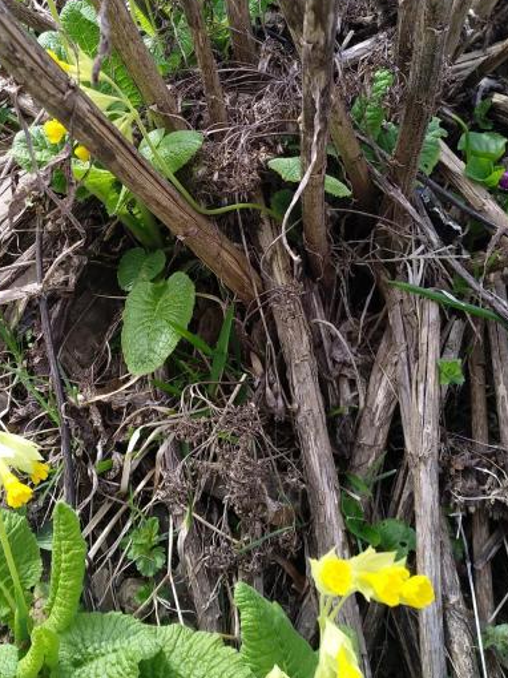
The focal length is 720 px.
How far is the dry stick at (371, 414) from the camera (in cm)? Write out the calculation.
Edge pixels: (390, 328), (355, 478)
Real size ≈ 8.3 cm
Size in the image = sqrt((390 - 355)^2 + (478 - 328)^2) = 154 px
Distance = focal length * real size / size in the image = 720 * 8.3 / 154 = 38.8 cm
